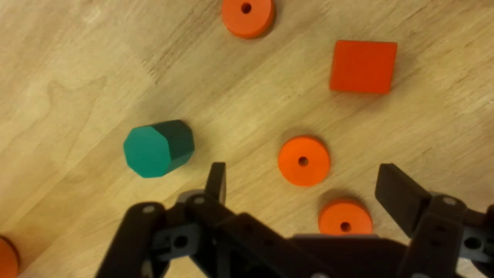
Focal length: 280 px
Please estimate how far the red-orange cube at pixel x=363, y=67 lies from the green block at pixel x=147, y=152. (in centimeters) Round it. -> 15
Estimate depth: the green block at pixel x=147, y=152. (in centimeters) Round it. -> 20
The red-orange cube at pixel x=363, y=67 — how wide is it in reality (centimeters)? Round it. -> 3
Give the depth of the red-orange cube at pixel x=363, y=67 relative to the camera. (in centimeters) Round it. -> 16
